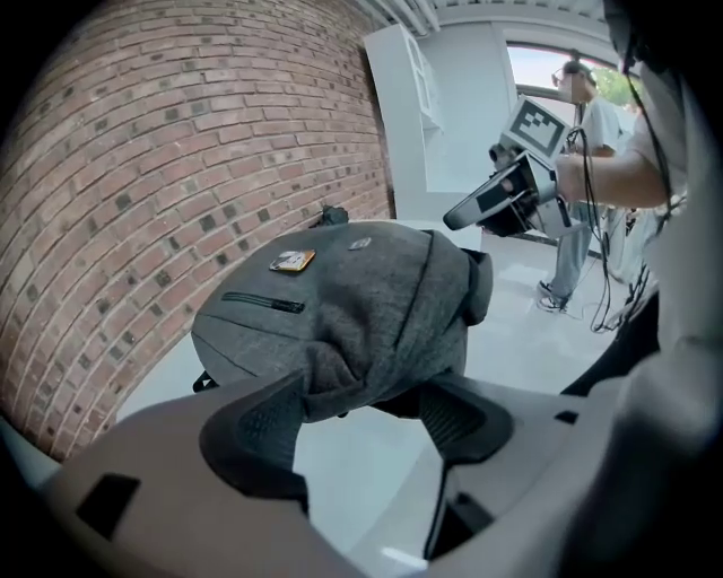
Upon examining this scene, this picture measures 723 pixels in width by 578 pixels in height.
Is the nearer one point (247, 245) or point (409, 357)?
point (409, 357)

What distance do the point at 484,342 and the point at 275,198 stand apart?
93.6 centimetres

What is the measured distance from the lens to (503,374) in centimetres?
43.6

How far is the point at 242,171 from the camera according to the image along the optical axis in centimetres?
41.6

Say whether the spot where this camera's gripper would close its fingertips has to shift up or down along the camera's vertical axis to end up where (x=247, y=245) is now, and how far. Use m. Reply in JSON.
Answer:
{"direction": "up", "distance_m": 0.201}

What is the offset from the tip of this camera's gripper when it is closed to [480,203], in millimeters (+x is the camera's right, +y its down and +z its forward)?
(127, -150, 47)

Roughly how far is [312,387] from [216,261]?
56.5 cm

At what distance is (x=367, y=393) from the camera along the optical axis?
6.8cm

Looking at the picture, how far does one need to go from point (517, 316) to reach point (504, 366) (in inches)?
10.68

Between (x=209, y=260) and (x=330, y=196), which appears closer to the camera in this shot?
(x=209, y=260)

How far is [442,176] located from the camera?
4.058 feet

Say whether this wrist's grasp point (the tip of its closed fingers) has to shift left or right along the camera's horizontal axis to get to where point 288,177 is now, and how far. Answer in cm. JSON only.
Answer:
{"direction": "left", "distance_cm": 28.4}

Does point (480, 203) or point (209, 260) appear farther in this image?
point (209, 260)

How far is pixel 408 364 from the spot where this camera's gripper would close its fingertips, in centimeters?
4.5

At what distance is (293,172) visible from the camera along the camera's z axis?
0.566 metres

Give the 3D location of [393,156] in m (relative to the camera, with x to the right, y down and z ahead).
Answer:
(0.227, -0.914, 0.988)

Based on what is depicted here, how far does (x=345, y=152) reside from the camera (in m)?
0.754

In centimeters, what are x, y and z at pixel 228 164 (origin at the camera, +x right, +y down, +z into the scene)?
(-40.4, -38.3, 37.3)

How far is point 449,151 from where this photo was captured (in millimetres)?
1088

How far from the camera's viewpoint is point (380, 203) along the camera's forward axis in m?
1.148

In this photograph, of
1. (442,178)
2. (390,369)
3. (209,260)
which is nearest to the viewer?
(390,369)

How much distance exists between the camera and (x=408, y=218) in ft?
4.141

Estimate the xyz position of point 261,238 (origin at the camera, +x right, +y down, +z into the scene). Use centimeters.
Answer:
(-35.0, -17.8, 54.1)

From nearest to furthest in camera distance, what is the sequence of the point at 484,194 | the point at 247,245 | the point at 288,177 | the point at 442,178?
the point at 484,194 < the point at 247,245 < the point at 288,177 < the point at 442,178

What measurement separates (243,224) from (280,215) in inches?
5.83

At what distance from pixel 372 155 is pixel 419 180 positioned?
360 millimetres

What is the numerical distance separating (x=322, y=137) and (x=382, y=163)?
0.589 meters
